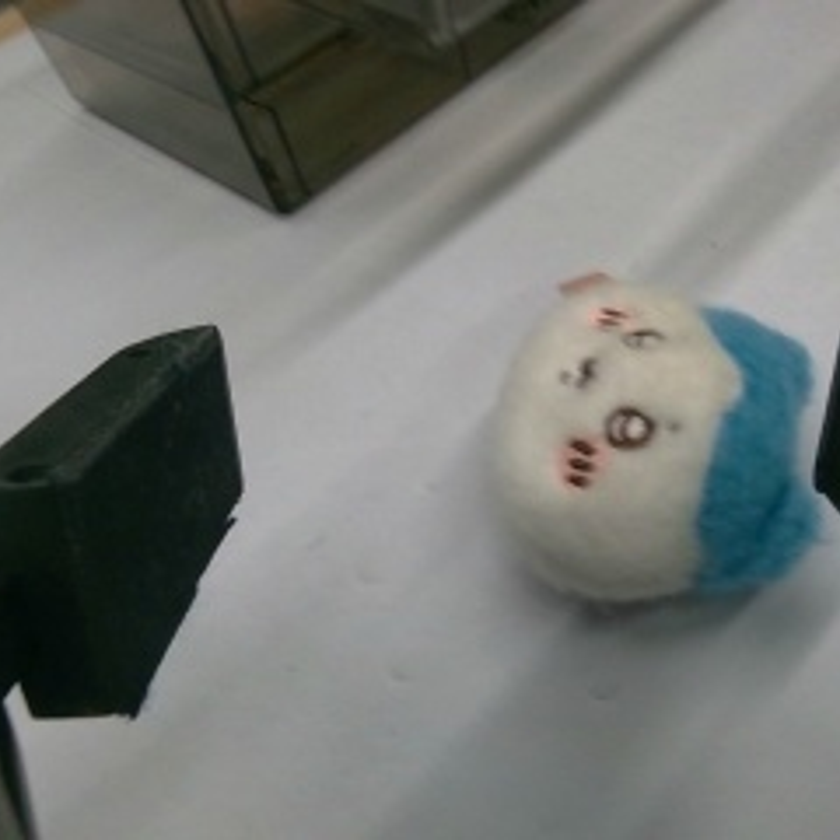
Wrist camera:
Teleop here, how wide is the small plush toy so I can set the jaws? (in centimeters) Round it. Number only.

5

